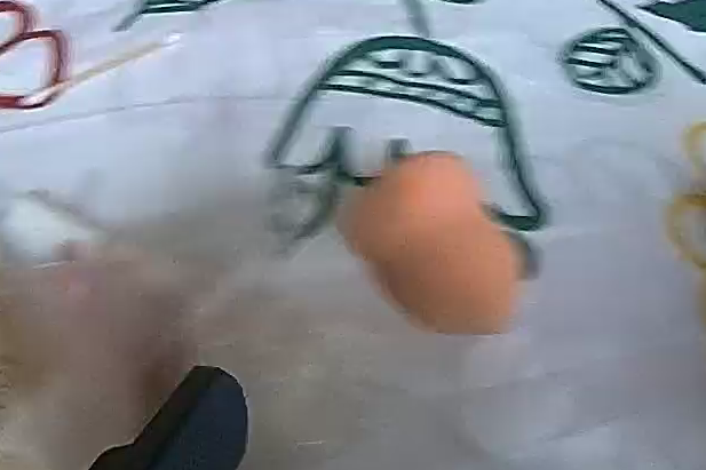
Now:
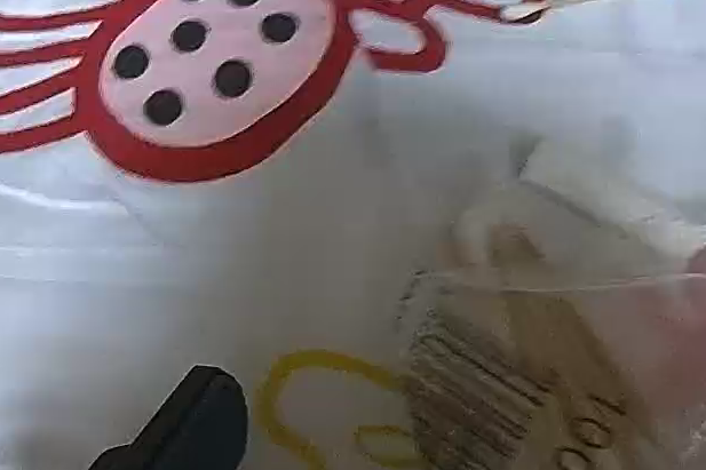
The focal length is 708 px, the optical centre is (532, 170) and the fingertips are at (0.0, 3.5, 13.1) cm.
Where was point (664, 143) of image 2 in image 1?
[128, 181]
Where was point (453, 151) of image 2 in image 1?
out of view
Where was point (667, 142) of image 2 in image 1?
[131, 179]
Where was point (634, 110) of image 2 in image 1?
[110, 158]
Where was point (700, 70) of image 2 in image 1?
[173, 112]
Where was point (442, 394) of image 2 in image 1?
out of view
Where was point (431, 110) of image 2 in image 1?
out of view
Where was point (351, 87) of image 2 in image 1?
out of view
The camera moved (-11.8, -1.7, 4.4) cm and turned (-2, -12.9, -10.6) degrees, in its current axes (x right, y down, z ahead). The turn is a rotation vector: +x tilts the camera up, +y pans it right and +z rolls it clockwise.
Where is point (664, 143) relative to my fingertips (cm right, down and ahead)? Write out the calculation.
In image 1: (128, 181)
Lens distortion: too large to triangulate
Depth ~ 18.5 cm
Right of the camera = (x - centre x) * depth / focal length = (664 - 532) * 18.5 / 708 = 3.4 cm
Down from the camera = (y - centre y) * depth / focal length = (143 - 170) * 18.5 / 708 = -0.7 cm
Offset = (right, down, depth) - fingertips = (3.4, -0.7, 18.5) - (0.0, 3.5, 13.1) = (3.4, -4.2, 5.4) cm
Would the fingertips close on that exact spot? no
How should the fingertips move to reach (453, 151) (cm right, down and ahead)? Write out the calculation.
In image 1: out of view, so can't triangulate
Depth ~ 16.7 cm
Right of the camera = (x - centre x) * depth / focal length = (453 - 532) * 16.7 / 708 = -1.9 cm
Down from the camera = (y - centre y) * depth / focal length = (151 - 170) * 16.7 / 708 = -0.4 cm
Offset = (right, down, depth) - fingertips = (-1.9, -0.4, 16.7) - (0.0, 3.5, 13.1) = (-1.9, -3.9, 3.6) cm
Would the fingertips close on that exact spot? no
